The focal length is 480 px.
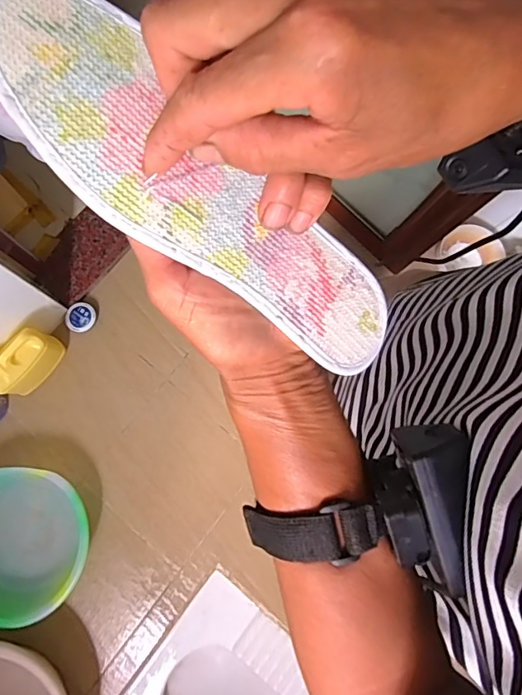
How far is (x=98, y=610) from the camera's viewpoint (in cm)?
114.2

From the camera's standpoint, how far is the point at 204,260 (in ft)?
0.660

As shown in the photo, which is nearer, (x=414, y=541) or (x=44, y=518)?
(x=414, y=541)

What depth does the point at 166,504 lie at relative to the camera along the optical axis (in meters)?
1.192

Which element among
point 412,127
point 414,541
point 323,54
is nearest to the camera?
point 323,54

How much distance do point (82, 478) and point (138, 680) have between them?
1.397ft

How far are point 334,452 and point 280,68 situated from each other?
0.178 metres

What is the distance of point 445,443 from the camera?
0.239 metres

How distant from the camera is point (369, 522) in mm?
247

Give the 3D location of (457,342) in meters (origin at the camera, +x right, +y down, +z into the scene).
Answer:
(0.117, -0.006, 0.306)

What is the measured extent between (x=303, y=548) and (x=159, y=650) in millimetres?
1110

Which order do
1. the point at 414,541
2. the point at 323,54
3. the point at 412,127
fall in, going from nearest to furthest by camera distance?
the point at 323,54 < the point at 412,127 < the point at 414,541

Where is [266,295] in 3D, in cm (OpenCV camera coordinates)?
(0.2, -2.5, 21.9)

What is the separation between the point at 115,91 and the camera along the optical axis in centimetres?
17.1

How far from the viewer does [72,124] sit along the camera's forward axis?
0.549 feet

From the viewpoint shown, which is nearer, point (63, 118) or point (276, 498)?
point (63, 118)

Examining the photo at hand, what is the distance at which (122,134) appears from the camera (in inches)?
6.90

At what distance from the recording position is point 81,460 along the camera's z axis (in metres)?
1.180

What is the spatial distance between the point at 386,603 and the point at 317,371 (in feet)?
0.351

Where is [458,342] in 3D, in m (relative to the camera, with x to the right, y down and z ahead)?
(0.118, -0.006, 0.306)

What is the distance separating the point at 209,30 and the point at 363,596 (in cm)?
24.3

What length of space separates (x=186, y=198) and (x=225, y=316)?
5.3 cm

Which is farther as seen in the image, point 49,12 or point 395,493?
point 395,493
